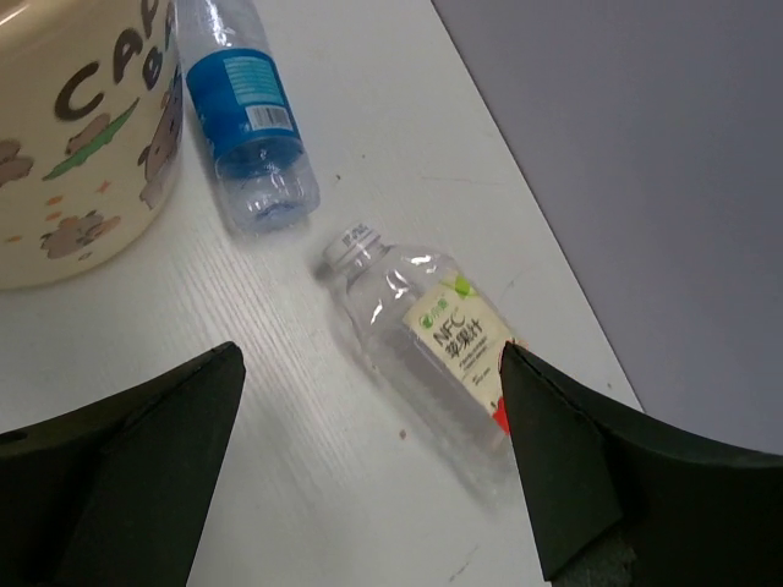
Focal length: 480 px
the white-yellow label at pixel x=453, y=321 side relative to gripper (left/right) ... right
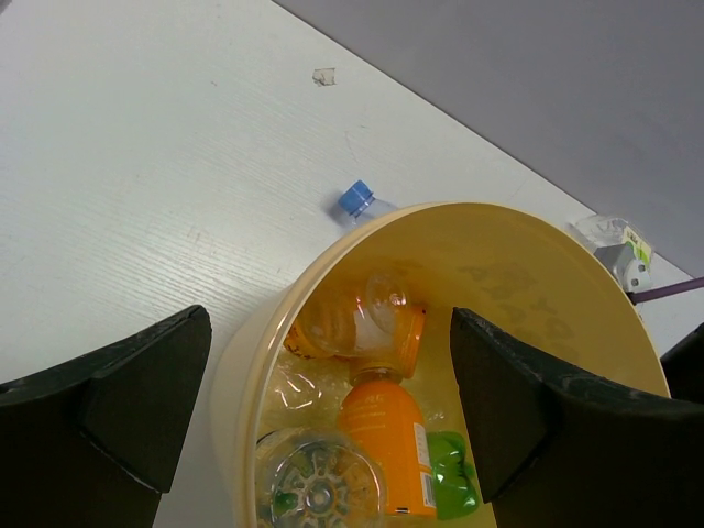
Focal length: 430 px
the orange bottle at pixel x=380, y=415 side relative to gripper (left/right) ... right
